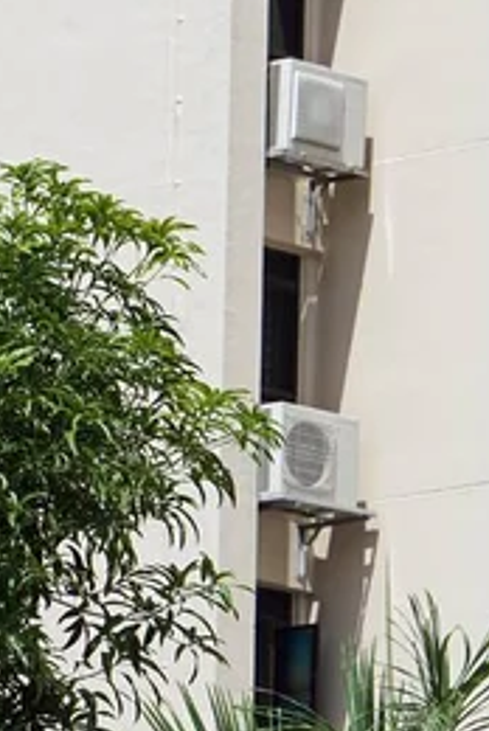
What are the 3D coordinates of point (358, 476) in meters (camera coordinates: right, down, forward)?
(0.81, 0.79, 41.56)

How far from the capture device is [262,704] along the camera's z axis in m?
41.1

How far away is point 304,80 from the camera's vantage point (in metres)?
41.6

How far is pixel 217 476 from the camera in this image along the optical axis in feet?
104

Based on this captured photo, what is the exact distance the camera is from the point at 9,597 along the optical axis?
30.7 metres

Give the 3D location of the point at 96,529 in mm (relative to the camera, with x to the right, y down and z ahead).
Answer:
(-778, 867, 31015)

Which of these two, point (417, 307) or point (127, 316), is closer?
point (127, 316)

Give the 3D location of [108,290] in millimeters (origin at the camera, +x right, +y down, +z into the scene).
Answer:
(-740, -404, 31920)

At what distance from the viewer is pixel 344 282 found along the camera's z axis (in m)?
42.1

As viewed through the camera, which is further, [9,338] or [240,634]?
[240,634]

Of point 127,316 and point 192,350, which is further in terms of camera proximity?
point 192,350

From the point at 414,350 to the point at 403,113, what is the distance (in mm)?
1741

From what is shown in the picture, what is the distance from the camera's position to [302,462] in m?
41.1

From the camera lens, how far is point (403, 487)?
135 ft

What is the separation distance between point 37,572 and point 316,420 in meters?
10.7

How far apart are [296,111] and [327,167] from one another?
486 millimetres

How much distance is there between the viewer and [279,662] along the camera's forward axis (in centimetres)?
4175

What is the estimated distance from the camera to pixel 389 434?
136ft

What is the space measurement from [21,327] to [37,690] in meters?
2.02

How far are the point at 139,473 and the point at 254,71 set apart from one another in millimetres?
10534

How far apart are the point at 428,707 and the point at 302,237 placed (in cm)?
1283
